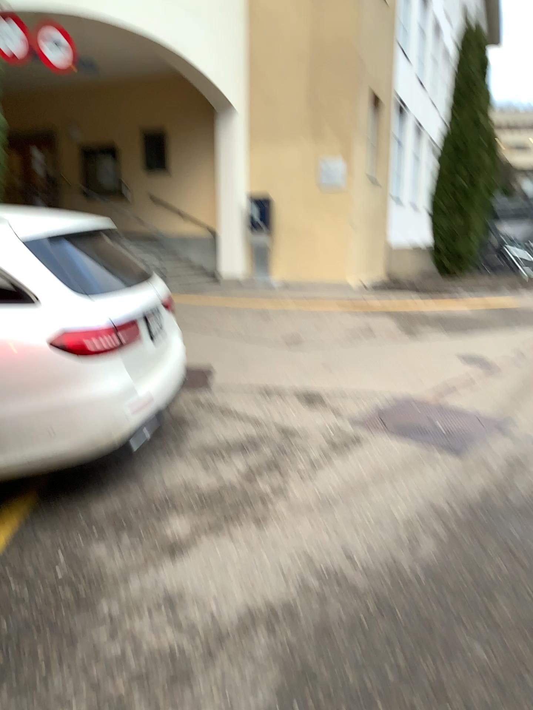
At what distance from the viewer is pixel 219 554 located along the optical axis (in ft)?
8.23

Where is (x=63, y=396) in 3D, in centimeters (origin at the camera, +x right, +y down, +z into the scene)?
(-88, 22, 257)

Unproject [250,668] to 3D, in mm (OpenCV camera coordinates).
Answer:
(-50, 1033, 1894)

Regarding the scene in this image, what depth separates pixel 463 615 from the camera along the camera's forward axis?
2.17 metres

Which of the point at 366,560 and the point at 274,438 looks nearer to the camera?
the point at 366,560

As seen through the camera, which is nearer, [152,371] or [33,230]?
[33,230]

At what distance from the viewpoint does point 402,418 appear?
4.03 m

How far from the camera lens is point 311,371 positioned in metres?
4.91

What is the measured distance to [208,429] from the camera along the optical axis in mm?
3840

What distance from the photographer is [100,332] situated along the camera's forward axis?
105 inches

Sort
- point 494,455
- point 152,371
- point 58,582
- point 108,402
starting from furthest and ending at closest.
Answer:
point 494,455 → point 152,371 → point 108,402 → point 58,582

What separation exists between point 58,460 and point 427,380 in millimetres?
3051

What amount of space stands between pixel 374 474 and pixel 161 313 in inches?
60.5

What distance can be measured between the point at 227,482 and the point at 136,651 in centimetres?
128

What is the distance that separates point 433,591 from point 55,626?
4.58 feet

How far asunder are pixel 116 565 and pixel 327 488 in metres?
1.20

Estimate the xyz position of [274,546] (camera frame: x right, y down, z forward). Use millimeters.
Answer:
(41, 872, 2578)

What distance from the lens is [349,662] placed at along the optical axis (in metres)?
1.93

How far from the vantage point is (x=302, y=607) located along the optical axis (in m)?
2.19

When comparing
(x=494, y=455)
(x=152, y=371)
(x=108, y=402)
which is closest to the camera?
(x=108, y=402)

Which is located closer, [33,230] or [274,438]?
[33,230]

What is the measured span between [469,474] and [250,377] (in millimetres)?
1993

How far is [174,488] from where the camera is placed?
3086mm
